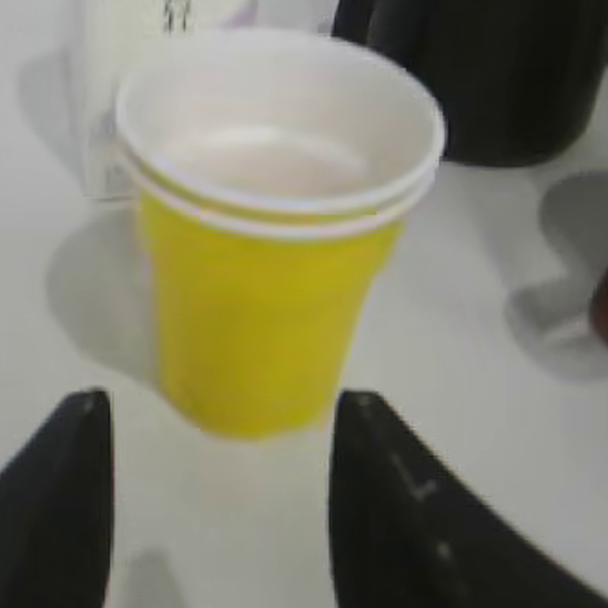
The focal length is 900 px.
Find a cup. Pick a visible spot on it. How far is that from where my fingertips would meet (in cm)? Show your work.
Where the fingertips would meet: pixel (217, 451), depth ≈ 12.0 cm
Cup: pixel (283, 151), depth ≈ 22.4 cm
Ahead = object depth - fingertip depth = 22.4 - 12.0 = 10.4 cm
Right of the fingertips ≈ 1.8 cm
Down from the fingertips ≈ -4.7 cm
Total distance = √(ahead² + right² + down²) = √(10.4² + 1.8² + (-4.7)²) = 11.6 cm
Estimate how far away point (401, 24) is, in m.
0.316
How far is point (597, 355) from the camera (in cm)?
25.7
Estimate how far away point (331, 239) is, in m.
0.176
